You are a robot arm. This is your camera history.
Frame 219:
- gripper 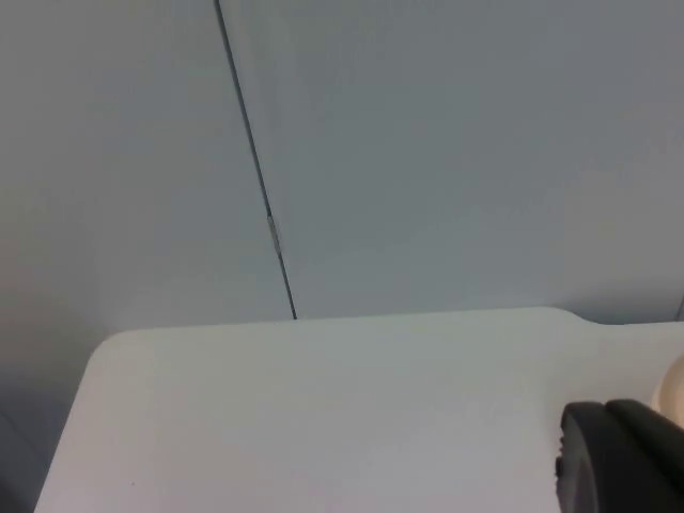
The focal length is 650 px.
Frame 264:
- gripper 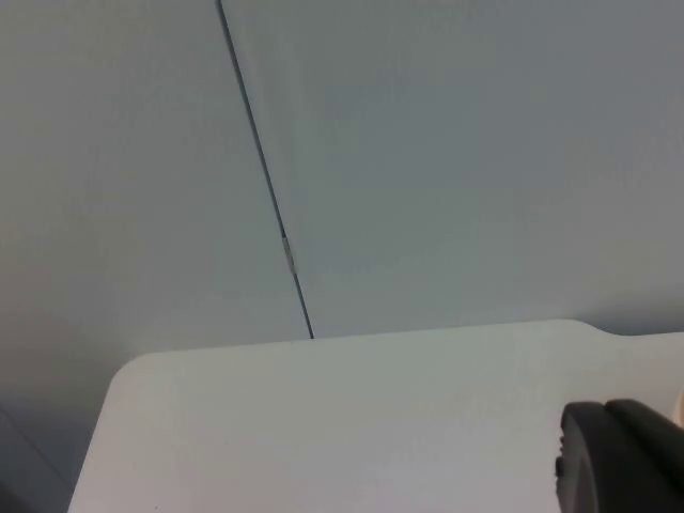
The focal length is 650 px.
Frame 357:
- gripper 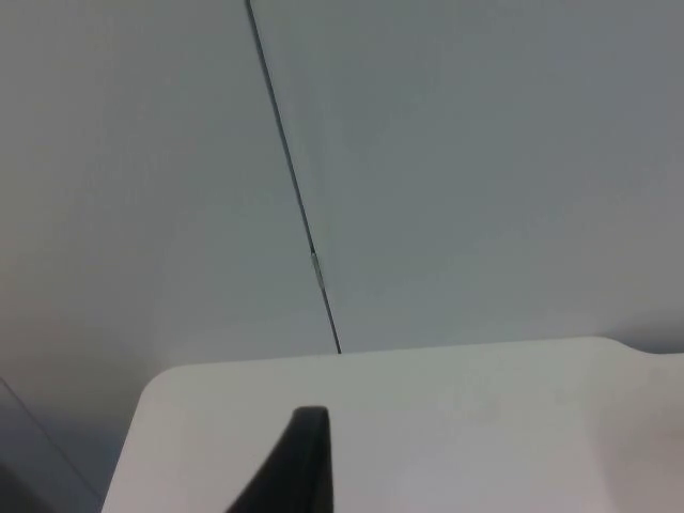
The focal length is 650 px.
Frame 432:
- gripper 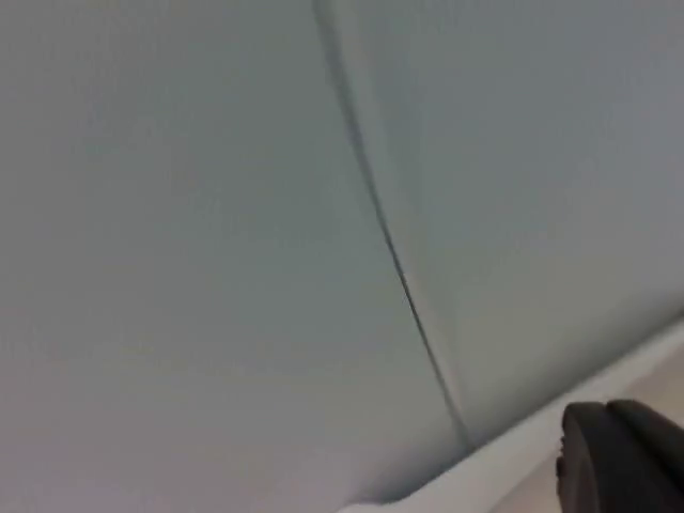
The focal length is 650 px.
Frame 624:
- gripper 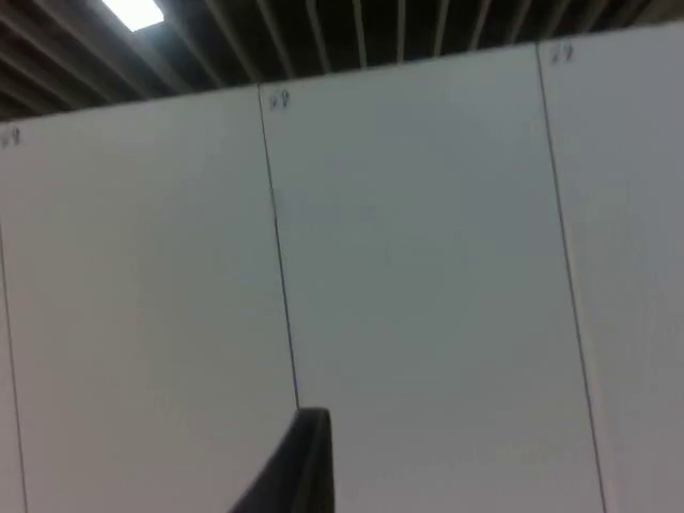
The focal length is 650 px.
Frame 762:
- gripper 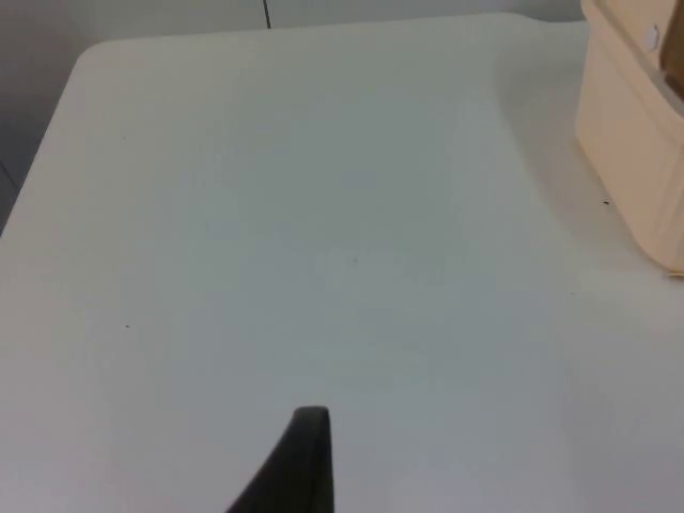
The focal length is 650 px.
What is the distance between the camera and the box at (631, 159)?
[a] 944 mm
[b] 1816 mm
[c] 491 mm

c

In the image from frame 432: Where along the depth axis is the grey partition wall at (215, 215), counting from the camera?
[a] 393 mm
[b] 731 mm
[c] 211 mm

a

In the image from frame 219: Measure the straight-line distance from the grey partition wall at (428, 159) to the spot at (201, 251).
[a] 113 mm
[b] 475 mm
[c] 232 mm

c

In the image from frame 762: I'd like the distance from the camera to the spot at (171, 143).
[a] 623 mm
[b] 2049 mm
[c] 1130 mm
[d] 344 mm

a

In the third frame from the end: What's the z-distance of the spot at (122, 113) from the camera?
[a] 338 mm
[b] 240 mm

a

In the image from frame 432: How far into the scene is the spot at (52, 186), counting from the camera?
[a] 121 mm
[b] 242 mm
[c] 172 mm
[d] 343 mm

d

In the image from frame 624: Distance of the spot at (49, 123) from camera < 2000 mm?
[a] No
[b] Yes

b

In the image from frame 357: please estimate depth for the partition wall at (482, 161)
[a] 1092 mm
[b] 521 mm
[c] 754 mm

b

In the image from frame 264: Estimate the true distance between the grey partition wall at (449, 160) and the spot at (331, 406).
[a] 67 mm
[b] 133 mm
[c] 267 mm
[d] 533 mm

c

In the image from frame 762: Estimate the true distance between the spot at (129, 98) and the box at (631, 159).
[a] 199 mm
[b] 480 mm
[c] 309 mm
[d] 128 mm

b

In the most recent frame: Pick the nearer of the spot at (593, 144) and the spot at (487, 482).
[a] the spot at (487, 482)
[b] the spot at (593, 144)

a

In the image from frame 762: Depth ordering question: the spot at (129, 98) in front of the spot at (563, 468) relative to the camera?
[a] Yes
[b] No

b

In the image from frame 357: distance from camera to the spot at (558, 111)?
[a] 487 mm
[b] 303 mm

a

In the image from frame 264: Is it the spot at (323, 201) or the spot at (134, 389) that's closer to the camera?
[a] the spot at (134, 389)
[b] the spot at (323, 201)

b

